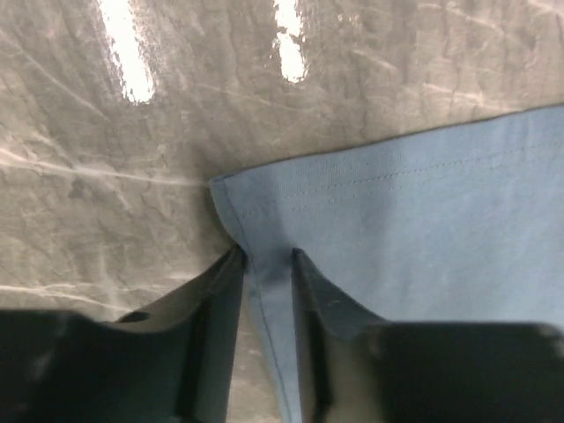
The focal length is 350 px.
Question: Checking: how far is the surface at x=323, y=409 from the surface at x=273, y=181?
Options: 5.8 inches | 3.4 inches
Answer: 3.4 inches

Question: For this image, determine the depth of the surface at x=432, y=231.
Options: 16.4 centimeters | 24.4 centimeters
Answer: 16.4 centimeters

